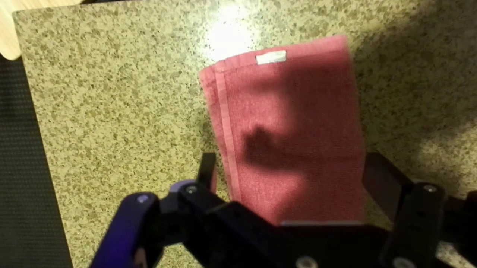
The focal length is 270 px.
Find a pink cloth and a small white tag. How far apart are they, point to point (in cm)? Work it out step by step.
Pink cloth: at (284, 110), depth ≈ 28.6 cm
Small white tag: at (277, 56), depth ≈ 27.1 cm
Difference across the image ≈ 5.3 cm
Depth difference = 28.6 − 27.1 = 1.5 cm
Total distance = √(difference across the image² + depth difference²) = √(5.3² + 1.5²) = 5.5 cm
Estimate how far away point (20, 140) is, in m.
1.310
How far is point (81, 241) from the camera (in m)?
0.361
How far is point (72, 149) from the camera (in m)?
0.328
